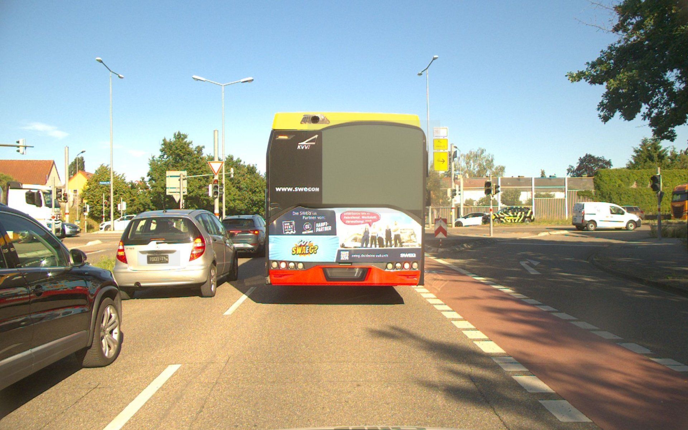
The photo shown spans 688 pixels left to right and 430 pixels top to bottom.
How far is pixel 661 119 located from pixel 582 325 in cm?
872

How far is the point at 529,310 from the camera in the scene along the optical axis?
933 centimetres

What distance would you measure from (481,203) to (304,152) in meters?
58.6

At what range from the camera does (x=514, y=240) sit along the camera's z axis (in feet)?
95.1

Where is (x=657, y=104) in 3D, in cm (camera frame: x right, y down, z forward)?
(775, -258, 1460)

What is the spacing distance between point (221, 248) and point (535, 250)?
15.5 meters

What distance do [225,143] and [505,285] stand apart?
23398 mm

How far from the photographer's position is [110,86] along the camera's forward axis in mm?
44409

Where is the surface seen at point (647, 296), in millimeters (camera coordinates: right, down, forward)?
(5725, 1546, 11109)

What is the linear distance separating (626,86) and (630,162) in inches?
2538

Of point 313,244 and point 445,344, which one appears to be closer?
point 445,344

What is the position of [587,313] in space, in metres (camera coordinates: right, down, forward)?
(3.77, 1.53, 9.16)

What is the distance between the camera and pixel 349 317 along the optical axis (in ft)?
28.6

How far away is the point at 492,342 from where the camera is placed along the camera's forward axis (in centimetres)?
695

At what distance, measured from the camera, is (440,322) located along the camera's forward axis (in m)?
8.26

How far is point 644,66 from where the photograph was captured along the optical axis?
42.4ft

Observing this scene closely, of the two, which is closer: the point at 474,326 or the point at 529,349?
the point at 529,349

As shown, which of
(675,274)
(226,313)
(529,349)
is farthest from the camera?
(675,274)

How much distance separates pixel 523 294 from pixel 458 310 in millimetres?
2528

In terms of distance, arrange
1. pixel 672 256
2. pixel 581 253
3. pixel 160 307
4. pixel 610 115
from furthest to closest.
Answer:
pixel 581 253
pixel 672 256
pixel 610 115
pixel 160 307

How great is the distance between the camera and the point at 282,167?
354 inches

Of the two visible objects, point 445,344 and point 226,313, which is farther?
point 226,313

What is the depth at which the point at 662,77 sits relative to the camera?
47.8ft
